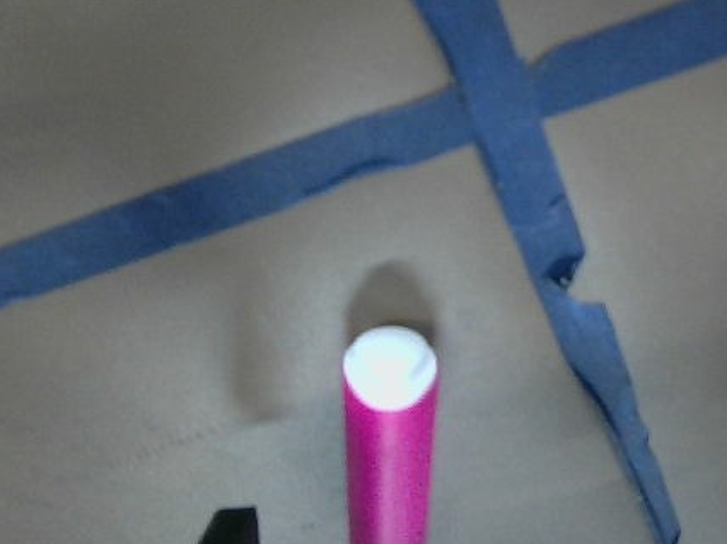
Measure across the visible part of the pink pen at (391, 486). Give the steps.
Physical size ~ 1.5 cm
Endpoints: (347, 486), (430, 486)
Size in pixels = 430 - 347 = 83 px
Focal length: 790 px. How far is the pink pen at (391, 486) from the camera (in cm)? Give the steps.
Depth = focal length * physical size / size in pixels = 790 * 1.5 / 83 = 14.3 cm
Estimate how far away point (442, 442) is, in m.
0.152
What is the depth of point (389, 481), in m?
0.137
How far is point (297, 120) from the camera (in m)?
0.108
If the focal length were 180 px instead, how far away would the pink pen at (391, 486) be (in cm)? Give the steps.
Depth = focal length * physical size / size in pixels = 180 * 1.5 / 83 = 3.3 cm
